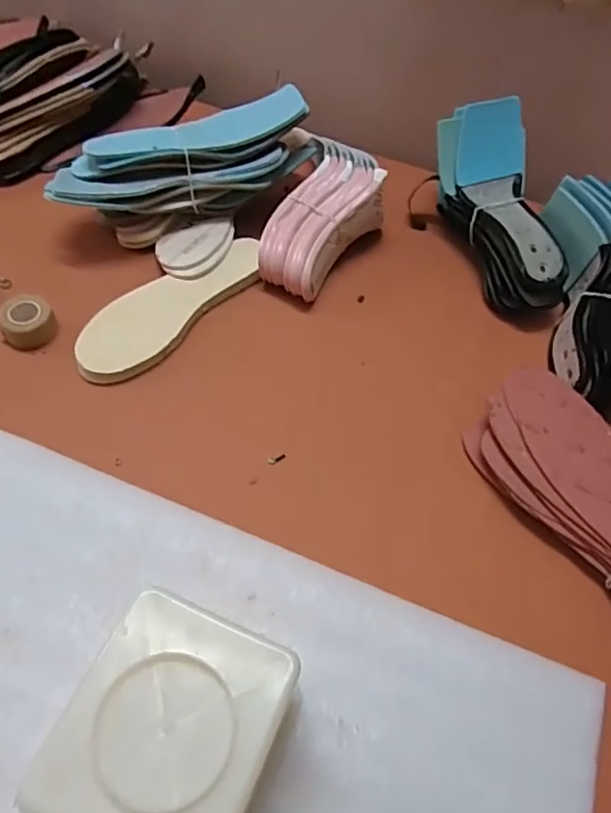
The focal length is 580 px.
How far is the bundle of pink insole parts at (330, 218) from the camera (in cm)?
64.9
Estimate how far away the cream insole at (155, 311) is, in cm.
59.8
